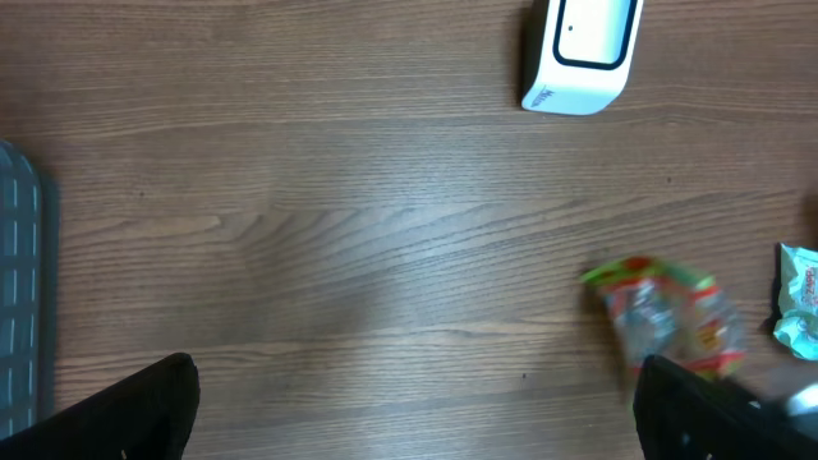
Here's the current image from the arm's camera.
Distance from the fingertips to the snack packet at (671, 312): 34.1 cm.
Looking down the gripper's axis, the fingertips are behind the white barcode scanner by 34.7 cm.
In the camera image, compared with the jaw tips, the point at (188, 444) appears lower.
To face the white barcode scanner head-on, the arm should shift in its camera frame up.
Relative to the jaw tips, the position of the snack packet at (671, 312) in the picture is higher.
